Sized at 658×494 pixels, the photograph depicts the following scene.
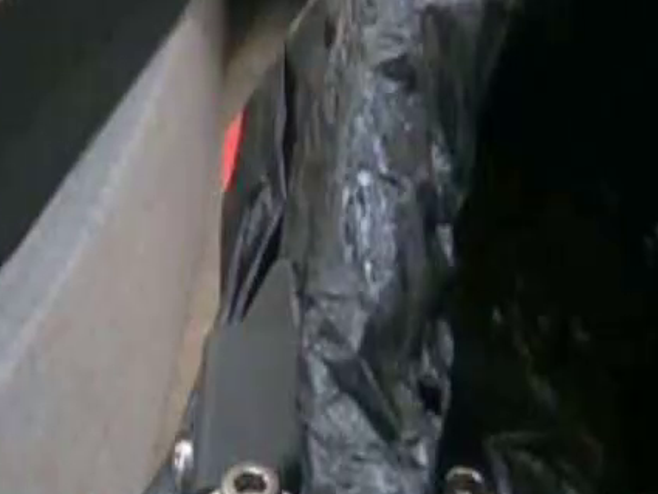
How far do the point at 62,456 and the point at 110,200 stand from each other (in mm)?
142

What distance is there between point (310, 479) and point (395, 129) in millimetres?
37

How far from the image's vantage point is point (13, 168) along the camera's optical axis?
0.449 meters

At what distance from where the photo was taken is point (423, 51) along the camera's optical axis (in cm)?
10.7

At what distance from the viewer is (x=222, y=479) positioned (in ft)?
0.329

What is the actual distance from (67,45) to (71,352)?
0.528 feet

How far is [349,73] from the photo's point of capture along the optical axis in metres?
0.110

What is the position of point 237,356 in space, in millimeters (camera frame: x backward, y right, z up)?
(-113, -14, -12)

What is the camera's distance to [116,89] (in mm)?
577

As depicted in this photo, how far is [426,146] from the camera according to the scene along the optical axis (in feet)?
0.345

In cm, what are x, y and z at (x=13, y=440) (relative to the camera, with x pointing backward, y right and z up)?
(-39.8, -17.5, -8.0)

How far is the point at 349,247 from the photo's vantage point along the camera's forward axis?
101mm

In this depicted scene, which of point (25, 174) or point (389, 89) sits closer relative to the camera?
point (389, 89)

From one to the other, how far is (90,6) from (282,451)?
487mm

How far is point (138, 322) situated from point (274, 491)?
47.3 centimetres

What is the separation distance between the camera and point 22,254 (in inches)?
17.88

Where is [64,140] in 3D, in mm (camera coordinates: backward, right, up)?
(-504, -181, 55)

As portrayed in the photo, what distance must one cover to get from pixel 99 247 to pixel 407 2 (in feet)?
1.390

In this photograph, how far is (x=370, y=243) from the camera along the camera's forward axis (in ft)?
0.330
